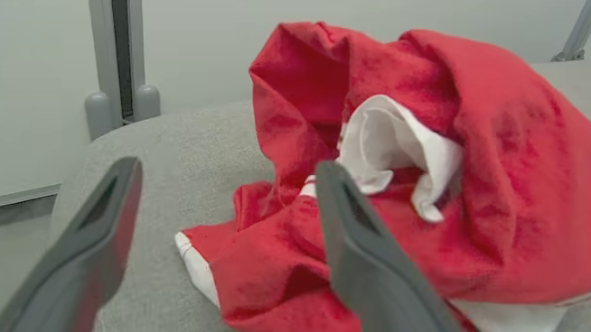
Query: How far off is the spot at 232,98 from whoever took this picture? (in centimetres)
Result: Around 78.8 centimetres
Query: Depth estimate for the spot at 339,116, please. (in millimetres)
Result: Around 263 millimetres
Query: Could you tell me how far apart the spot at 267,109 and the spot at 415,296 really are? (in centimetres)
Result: Around 20.2 centimetres
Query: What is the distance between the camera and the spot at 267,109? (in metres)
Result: Around 0.265 metres
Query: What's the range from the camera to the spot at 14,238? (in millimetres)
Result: Around 695 millimetres
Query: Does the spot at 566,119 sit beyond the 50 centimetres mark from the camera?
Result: No
